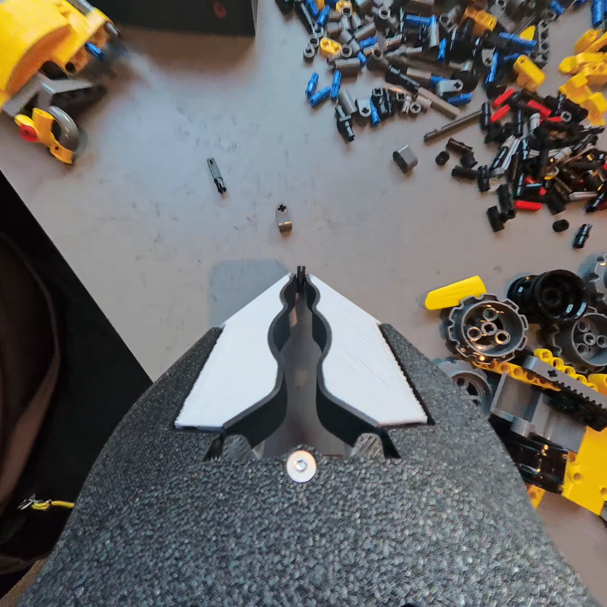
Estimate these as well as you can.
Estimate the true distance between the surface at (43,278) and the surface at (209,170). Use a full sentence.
The distance separating the surface at (43,278) and the surface at (209,170) is roughly 21.8 cm.
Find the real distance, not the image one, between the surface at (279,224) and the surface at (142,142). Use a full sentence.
A string stretched from the surface at (279,224) to the surface at (142,142) would measure 10.1 cm.
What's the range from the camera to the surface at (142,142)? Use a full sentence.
The distance between the lens and the surface at (142,142) is 15.8 cm.
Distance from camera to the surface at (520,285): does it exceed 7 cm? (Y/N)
Y
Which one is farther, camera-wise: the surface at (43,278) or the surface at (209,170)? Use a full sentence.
Of the pair the surface at (43,278) and the surface at (209,170), the one farther out is the surface at (43,278).
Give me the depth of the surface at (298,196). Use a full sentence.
Along the camera's viewing axis, the surface at (298,196) is 16.1 cm out.
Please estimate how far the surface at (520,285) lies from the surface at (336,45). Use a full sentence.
The direct distance between the surface at (520,285) and the surface at (336,45) works out to 19.4 cm.
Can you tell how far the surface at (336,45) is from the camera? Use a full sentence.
The z-distance from the camera to the surface at (336,45) is 16.8 cm.
